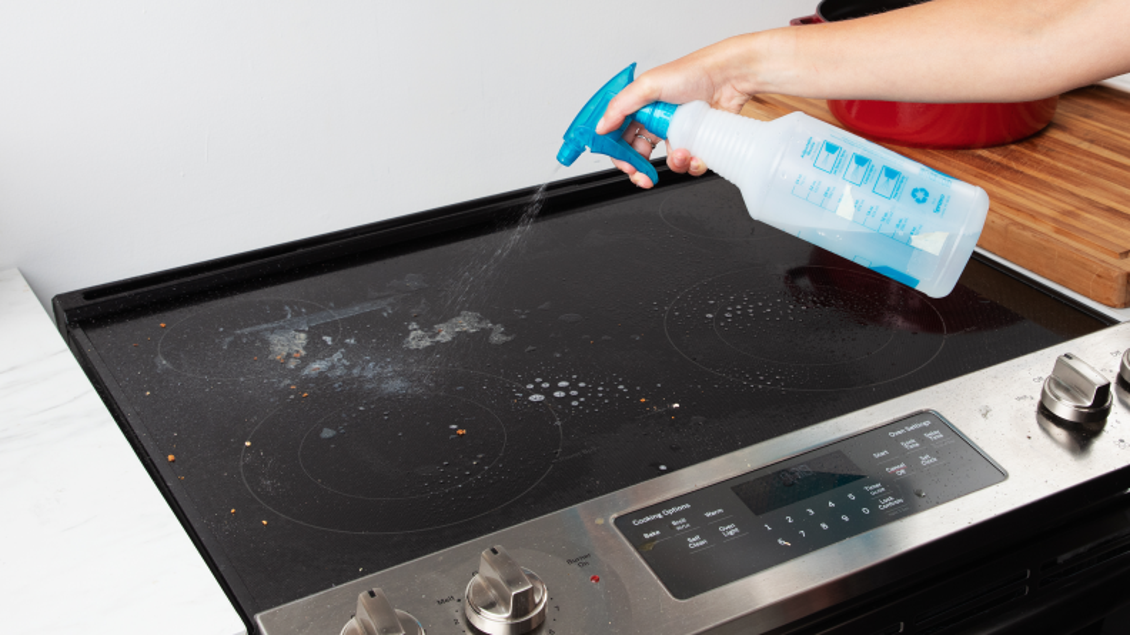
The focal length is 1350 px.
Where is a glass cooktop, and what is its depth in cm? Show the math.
Pixel: (517, 378)
Edge pixels: (131, 435), (1095, 321)
Span in pixels = √((1095 - 131)² + (435 - 321)²) = 971 px
Physical span ≈ 69.5 cm
Depth = focal length × physical span / span in pixels = 1350 × 69.5 / 971 = 96.6 cm
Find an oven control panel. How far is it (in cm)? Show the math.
Pixel: (806, 503)
Edge pixels: (641, 554), (975, 448)
Span in pixels = √((975 - 641)² + (554 - 448)²) = 350 px
Physical span ≈ 20.9 cm
Depth = focal length × physical span / span in pixels = 1350 × 20.9 / 350 = 80.6 cm
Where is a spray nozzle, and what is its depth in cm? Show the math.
Pixel: (615, 137)
Edge pixels: (561, 146), (675, 107)
Span in pixels = √((675 - 561)² + (146 - 107)²) = 120 px
Physical span ≈ 8.6 cm
Depth = focal length × physical span / span in pixels = 1350 × 8.6 / 120 = 96.8 cm
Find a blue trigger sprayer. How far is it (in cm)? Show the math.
Pixel: (811, 184)
Edge pixels: (584, 107), (973, 240)
Span in pixels = √((973 - 584)² + (240 - 107)²) = 411 px
Physical span ≈ 28.0 cm
Depth = focal length × physical span / span in pixels = 1350 × 28.0 / 411 = 92.0 cm
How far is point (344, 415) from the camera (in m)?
0.922
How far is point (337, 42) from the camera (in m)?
1.199
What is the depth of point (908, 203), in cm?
90.7
